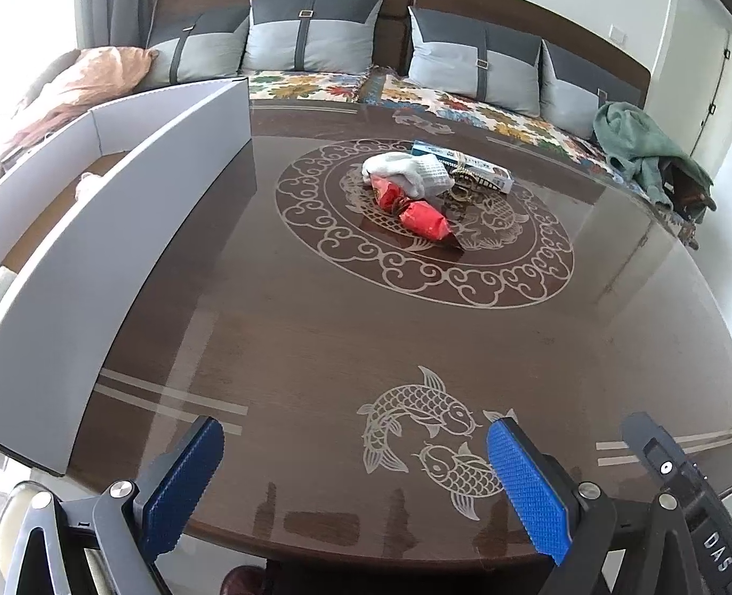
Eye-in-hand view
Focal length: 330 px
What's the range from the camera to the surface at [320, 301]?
248 millimeters
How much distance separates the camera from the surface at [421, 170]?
324 millimeters
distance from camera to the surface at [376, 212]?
332 millimeters
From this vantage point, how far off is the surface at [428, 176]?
324 millimeters
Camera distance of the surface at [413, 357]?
225 millimeters
